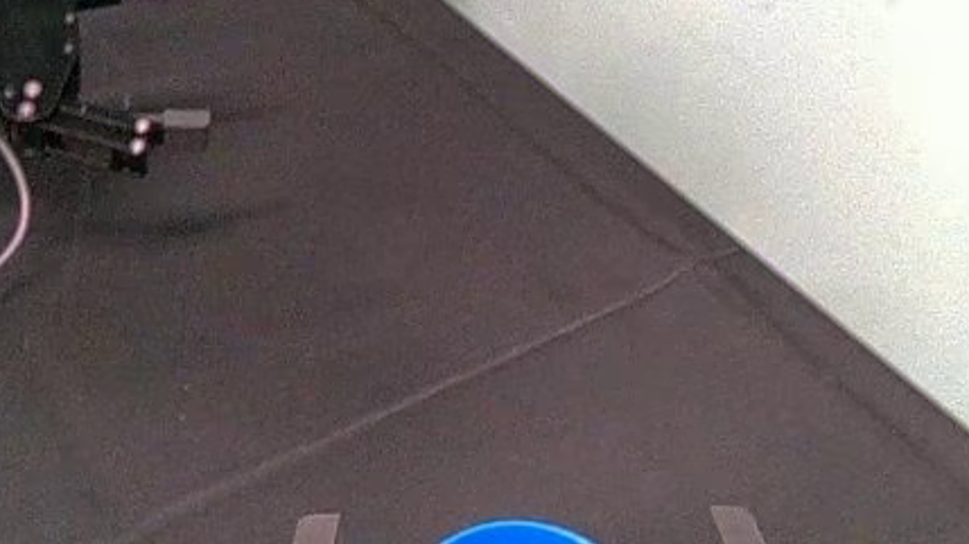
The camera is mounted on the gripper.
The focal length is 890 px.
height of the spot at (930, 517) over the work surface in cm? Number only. 0.0
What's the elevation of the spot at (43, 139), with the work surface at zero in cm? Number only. 8.3
